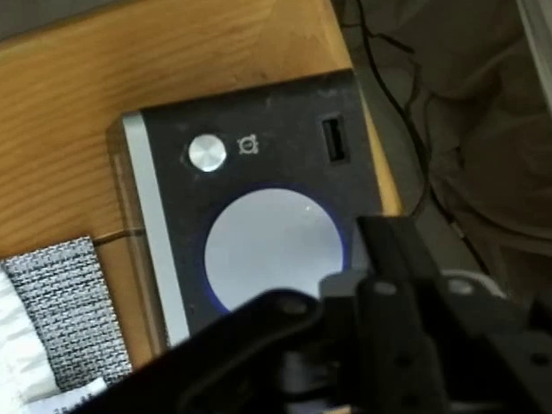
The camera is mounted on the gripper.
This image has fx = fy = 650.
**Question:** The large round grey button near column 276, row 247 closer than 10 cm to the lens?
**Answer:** no

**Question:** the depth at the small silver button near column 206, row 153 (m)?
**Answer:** About 0.184 m.

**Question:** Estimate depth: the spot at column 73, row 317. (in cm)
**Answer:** The spot at column 73, row 317 sits about 25.0 cm away.

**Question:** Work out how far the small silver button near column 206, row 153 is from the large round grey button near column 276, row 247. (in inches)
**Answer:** I get 1.3 in.

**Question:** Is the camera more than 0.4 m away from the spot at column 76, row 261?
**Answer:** no

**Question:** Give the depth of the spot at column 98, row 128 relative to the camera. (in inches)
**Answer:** I'd say 9.7 in.

